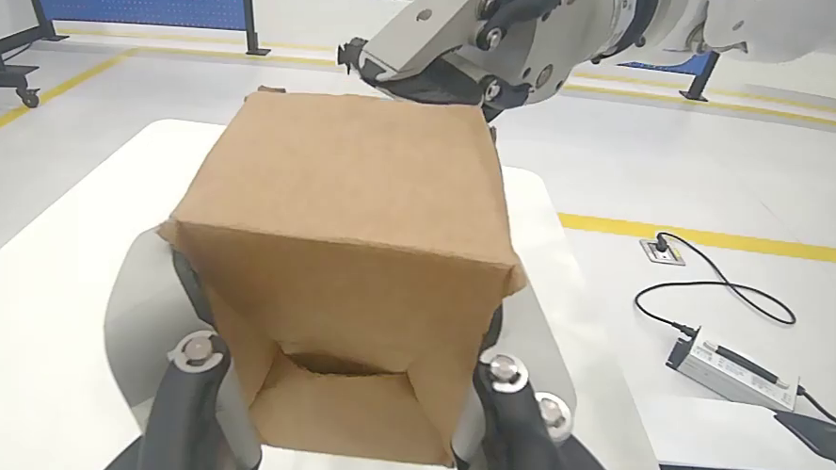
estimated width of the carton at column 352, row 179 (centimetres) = 7.8
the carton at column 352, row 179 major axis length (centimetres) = 11.1
